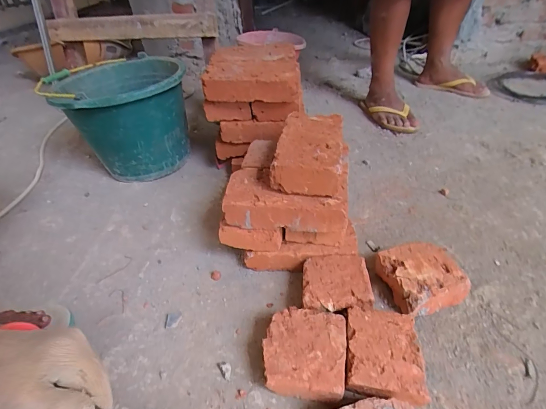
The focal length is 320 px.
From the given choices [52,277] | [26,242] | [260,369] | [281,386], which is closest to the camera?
[281,386]

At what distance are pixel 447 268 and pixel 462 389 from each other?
0.516ft

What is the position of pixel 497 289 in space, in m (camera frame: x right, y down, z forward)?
(0.353, 0.134, 0.506)

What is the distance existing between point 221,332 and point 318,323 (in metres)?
0.15

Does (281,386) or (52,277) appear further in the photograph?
(52,277)

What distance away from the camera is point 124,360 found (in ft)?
1.50

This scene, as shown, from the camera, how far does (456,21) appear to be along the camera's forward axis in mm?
883

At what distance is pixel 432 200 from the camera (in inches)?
26.54

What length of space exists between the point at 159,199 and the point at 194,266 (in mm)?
222

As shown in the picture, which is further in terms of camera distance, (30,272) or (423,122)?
(423,122)

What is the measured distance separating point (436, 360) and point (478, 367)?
5.1 cm

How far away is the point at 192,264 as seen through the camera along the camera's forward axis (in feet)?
1.93

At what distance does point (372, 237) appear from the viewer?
616 millimetres

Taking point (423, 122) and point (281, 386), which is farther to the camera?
point (423, 122)

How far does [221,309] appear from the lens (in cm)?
52.3

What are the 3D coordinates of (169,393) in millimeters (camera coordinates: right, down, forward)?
(-136, 248, 423)

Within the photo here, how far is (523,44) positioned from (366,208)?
0.94 m

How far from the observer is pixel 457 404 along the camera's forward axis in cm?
39.8

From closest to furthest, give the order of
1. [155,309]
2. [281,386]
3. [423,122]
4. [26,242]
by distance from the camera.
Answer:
[281,386] → [155,309] → [26,242] → [423,122]

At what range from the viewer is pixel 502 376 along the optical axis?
1.365 feet

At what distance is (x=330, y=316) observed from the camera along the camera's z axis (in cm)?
44.1

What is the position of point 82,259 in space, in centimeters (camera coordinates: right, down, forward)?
(-35.3, 10.3, 59.9)

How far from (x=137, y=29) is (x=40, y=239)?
623mm
